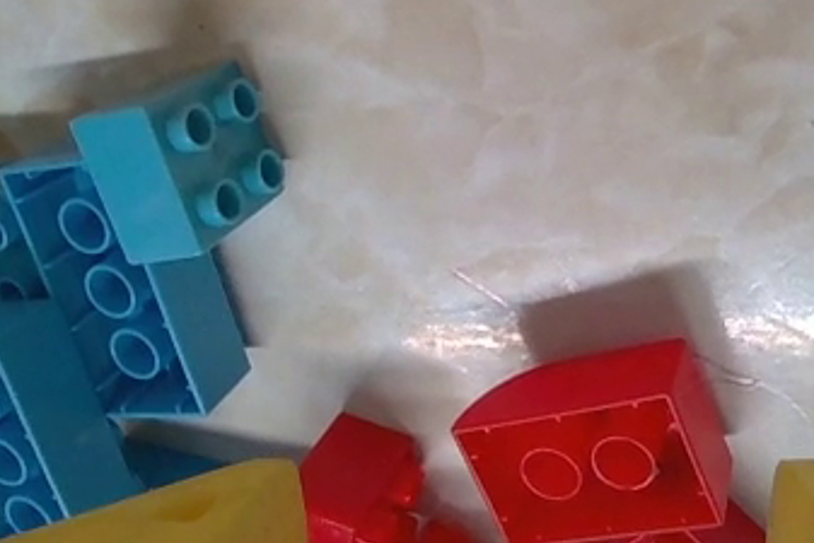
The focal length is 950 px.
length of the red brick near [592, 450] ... 5.2 centimeters.
